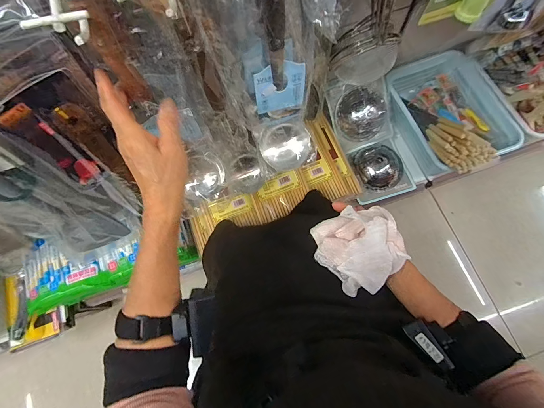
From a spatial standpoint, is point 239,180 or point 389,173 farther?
point 389,173

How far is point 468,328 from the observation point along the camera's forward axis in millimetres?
397

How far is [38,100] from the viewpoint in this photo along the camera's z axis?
10.79 inches

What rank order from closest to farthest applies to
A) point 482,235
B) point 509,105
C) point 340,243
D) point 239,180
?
point 340,243 < point 239,180 < point 509,105 < point 482,235

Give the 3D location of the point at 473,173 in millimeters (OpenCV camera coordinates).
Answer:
(614, -93, 887)

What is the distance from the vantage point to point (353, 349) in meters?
0.421

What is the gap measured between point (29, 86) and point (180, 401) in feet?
1.098

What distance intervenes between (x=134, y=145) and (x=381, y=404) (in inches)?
17.40

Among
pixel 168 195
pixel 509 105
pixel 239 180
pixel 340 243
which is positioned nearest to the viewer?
pixel 168 195

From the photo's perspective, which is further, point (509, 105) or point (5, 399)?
point (5, 399)

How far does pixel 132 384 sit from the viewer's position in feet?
0.998

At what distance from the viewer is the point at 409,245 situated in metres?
0.972

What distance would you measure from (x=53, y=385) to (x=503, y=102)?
165.5cm

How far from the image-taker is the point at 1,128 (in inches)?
10.48

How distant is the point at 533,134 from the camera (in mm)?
733

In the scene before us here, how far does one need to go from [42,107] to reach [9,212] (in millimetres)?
168

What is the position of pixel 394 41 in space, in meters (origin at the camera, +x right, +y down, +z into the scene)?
(0.219, -0.290, 0.522)

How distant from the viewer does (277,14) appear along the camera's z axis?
0.309m

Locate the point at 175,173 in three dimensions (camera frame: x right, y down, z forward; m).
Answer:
(-0.101, -0.032, 0.303)

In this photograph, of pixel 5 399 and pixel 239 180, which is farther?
pixel 5 399

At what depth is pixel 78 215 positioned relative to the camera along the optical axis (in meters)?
0.436

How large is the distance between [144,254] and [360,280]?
29.4 cm

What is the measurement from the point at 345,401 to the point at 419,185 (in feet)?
2.060
